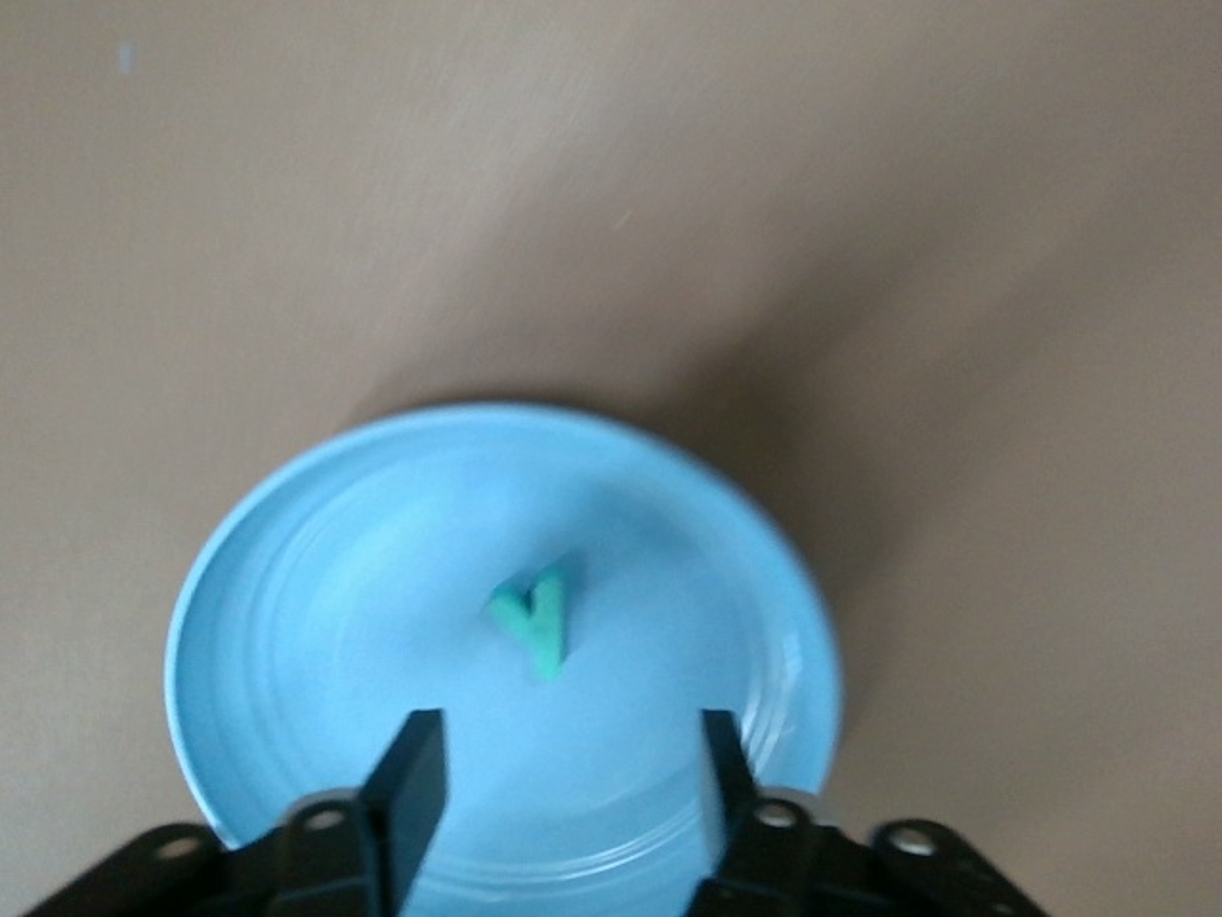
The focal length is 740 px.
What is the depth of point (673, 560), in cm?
22.2
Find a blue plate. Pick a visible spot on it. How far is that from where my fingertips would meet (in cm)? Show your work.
Where the fingertips would meet: at (570, 746), depth ≈ 16.4 cm
Blue plate: at (333, 616), depth ≈ 22.7 cm
Ahead = object depth − fingertip depth = 22.7 − 16.4 = 6.3 cm
Right of the fingertips ≈ -7.7 cm
Down from the fingertips ≈ -1.6 cm
Total distance = √(ahead² + right² + down²) = √(6.3² + (-7.7)² + (-1.6)²) = 10.1 cm
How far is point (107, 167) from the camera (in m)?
0.195
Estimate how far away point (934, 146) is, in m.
0.198
